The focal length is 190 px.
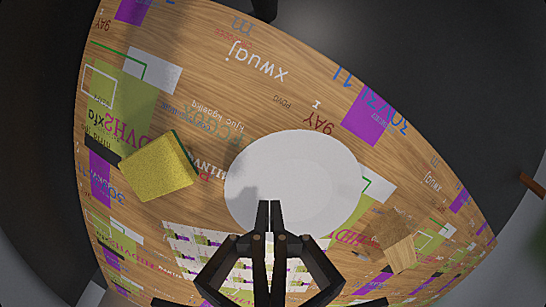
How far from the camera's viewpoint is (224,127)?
0.731ft

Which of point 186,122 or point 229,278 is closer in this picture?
point 186,122

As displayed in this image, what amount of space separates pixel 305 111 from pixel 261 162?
0.079 meters

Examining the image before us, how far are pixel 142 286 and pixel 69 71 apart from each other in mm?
651

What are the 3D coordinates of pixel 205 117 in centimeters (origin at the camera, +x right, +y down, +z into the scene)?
(-8.0, -4.3, 21.7)

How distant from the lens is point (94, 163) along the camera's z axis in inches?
9.67

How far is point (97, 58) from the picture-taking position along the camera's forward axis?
6.93 inches

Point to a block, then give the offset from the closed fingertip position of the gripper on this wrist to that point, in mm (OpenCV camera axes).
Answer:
(395,240), offset (184, 84, 68)

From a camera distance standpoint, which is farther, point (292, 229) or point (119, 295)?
point (119, 295)

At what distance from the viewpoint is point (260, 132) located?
225mm

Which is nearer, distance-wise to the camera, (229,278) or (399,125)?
(399,125)

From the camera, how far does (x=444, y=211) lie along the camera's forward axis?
0.289m

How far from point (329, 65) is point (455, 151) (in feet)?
4.461

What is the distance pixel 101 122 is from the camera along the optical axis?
0.216 metres

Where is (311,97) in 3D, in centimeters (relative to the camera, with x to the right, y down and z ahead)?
(4.3, -6.3, 20.8)

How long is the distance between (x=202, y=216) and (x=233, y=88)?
198 millimetres

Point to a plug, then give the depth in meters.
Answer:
(361, 256), 0.313 meters

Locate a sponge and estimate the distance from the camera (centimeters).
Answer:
[159,167], 21.6 centimeters

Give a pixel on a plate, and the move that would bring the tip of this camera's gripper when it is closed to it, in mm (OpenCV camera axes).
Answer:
(297, 179), offset (34, -12, 87)

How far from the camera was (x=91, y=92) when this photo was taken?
0.196 meters

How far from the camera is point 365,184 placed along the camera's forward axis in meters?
0.255
